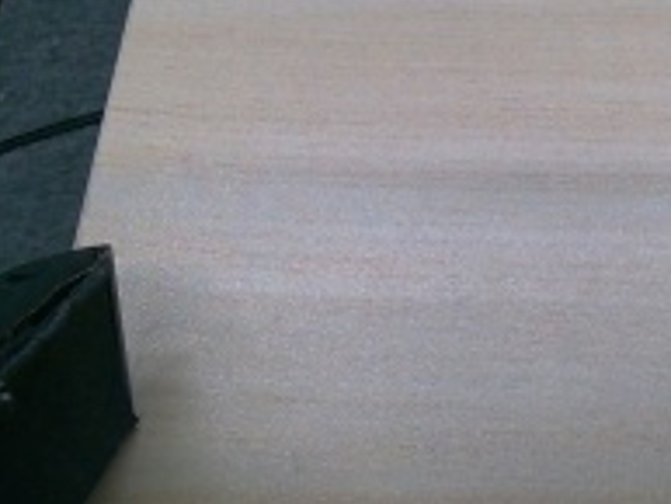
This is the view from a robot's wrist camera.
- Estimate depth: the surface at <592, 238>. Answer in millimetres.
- 104 mm
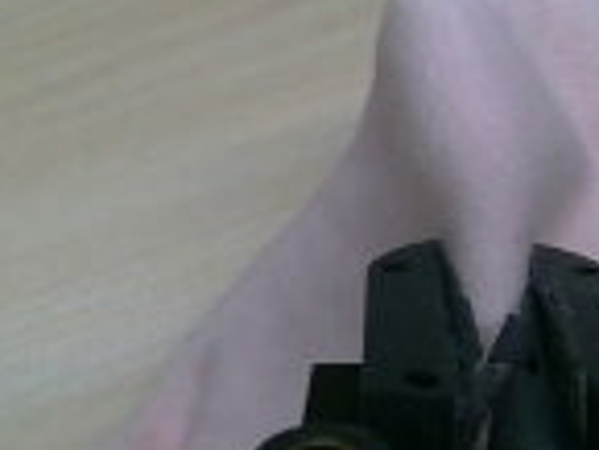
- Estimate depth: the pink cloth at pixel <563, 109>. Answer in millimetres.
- 110 mm
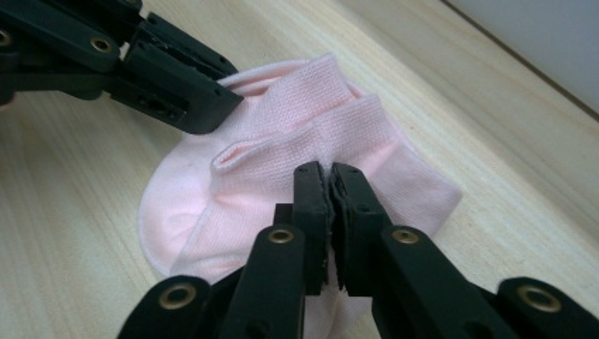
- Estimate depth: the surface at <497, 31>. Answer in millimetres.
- 140 mm
